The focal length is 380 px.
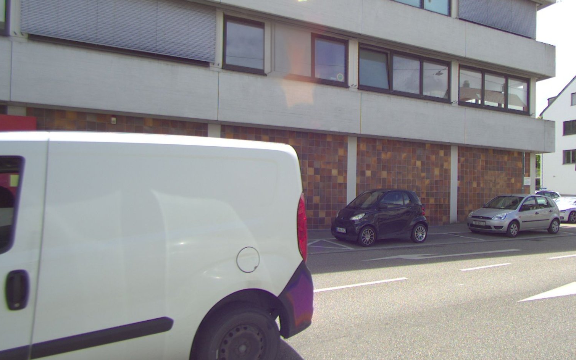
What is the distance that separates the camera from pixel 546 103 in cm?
4313

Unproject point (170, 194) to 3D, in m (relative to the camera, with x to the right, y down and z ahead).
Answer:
(-0.78, 0.09, 2.58)

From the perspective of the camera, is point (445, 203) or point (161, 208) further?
point (445, 203)

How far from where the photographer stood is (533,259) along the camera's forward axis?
7.65 meters

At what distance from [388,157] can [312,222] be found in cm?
1270

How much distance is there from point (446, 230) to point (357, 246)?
5261mm

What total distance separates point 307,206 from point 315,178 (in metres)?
0.24

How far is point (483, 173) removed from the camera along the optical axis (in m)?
16.9

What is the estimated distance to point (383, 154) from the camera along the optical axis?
1500cm

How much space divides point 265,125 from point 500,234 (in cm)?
885

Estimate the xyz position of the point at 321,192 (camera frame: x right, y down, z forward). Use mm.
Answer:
(287, 105, 3098)

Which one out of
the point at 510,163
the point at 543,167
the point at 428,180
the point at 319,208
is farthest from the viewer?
the point at 543,167

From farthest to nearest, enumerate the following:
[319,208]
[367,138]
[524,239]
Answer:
[367,138] → [524,239] → [319,208]

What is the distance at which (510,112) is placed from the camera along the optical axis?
16806 mm

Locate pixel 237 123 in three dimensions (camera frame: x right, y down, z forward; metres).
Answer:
(-1.69, -1.85, 12.89)

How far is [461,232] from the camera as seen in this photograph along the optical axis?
12714 millimetres

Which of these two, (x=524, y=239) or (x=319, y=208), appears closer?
(x=319, y=208)

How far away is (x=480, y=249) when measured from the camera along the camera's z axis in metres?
9.16

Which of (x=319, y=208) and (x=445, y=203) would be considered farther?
(x=445, y=203)

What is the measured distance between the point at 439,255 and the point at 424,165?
315 inches

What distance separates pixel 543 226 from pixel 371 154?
7.44 meters

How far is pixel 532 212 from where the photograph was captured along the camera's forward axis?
1297cm

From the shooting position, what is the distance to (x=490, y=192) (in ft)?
56.0
